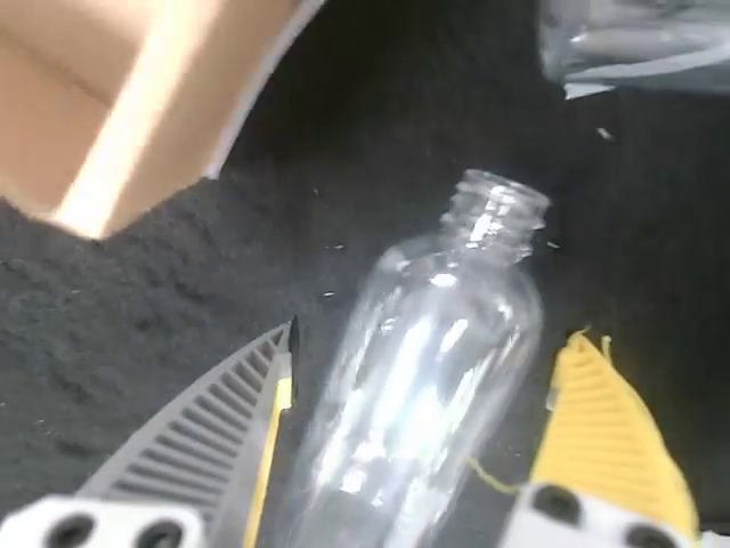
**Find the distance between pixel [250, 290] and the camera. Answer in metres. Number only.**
0.152

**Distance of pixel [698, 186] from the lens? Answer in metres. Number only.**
0.129

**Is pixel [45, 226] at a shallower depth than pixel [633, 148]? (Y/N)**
N

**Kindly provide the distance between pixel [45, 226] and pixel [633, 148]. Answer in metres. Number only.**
0.162

